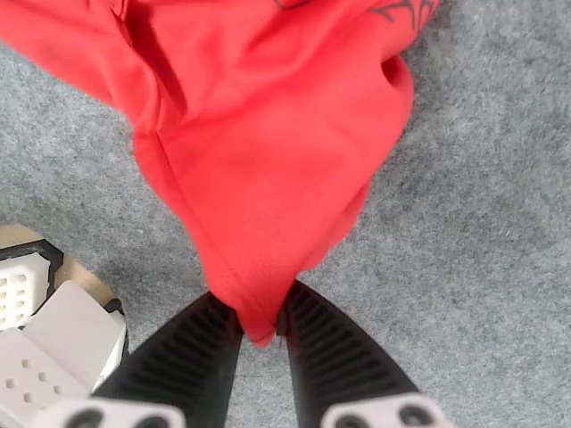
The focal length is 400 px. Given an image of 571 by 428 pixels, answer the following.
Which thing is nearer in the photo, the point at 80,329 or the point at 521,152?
the point at 80,329

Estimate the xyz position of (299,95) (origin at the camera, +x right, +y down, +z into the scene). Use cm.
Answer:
(0.2, -4.4, 14.8)

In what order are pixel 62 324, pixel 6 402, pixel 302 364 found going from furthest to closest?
pixel 62 324
pixel 6 402
pixel 302 364

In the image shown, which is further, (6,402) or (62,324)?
(62,324)

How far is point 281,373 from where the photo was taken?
26.7cm

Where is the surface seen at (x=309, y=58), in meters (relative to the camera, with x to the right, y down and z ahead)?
(0.006, -0.060, 0.154)

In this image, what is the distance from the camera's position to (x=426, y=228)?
0.763 feet

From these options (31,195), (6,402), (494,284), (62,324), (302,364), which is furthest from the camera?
(494,284)

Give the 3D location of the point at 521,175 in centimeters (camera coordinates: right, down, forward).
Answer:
(12.5, -2.2, 22.2)

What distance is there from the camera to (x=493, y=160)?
0.218 m

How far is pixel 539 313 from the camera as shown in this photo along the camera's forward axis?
10.24 inches

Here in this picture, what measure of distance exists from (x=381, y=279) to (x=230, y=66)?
0.151 metres

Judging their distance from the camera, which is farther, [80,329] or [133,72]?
[80,329]

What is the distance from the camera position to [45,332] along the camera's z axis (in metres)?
0.173

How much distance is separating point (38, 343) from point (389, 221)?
0.179m

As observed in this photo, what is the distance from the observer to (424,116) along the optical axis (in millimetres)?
207

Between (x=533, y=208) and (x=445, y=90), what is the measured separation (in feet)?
0.291

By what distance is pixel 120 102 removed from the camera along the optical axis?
0.166 metres

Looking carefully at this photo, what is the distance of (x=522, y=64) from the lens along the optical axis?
0.199 meters

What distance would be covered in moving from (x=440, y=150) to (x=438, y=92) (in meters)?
0.030

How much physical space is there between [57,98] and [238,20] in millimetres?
103

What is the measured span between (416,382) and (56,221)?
0.819ft

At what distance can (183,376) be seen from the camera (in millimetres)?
88
